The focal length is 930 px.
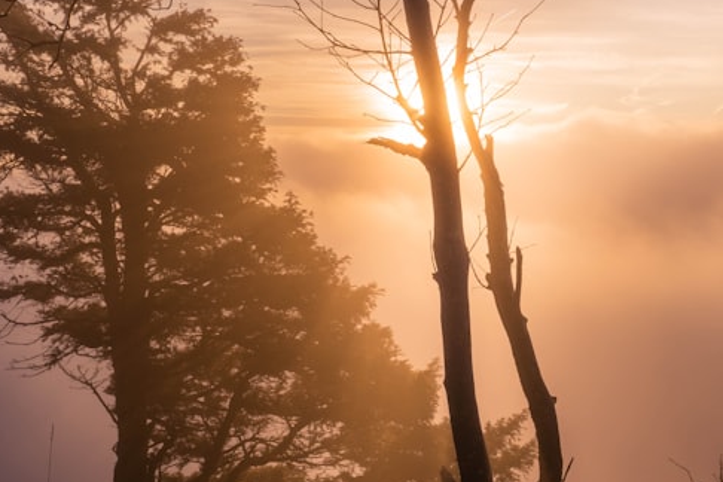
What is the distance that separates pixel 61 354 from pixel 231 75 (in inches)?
230

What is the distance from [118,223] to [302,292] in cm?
365

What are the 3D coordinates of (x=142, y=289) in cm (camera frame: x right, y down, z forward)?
(-389, 88, 1693)

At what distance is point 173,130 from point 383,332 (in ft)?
21.8

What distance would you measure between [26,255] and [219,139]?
407cm

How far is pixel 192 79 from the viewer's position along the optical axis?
17326mm

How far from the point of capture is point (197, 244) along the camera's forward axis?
17.2 metres

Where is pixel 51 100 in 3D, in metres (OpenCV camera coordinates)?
(-5.36, -2.43, 16.70)

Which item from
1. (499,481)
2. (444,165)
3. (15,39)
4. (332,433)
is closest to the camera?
(444,165)

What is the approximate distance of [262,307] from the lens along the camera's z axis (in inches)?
682

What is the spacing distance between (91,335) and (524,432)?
14375 mm

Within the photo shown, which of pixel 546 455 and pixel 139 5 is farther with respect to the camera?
pixel 139 5

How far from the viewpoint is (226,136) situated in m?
17.1

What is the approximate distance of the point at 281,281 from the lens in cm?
1739

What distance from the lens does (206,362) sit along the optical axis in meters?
16.7

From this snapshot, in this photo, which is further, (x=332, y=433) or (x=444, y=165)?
(x=332, y=433)

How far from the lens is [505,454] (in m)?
24.4

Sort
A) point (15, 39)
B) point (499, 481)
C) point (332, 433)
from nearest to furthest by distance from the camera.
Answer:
point (15, 39) < point (332, 433) < point (499, 481)

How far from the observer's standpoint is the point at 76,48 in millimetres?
16399

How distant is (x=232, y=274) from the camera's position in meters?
17.0

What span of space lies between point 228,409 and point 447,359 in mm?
11253

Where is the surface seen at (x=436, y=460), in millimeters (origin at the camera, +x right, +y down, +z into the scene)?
(1716, 4989, 20885)
